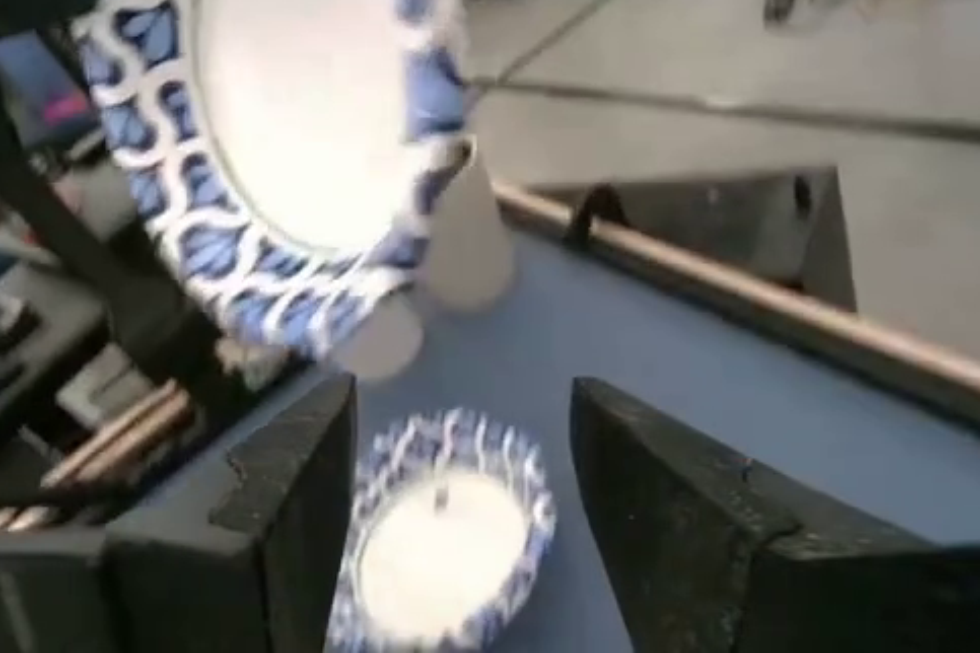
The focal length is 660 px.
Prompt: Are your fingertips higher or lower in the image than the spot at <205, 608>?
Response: higher

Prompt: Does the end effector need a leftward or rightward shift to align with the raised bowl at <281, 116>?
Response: left

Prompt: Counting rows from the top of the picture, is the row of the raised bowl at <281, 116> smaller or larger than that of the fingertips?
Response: smaller

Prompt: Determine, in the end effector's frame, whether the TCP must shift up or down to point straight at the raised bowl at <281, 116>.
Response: up

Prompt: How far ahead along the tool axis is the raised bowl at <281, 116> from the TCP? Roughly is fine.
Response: approx. 16 centimetres

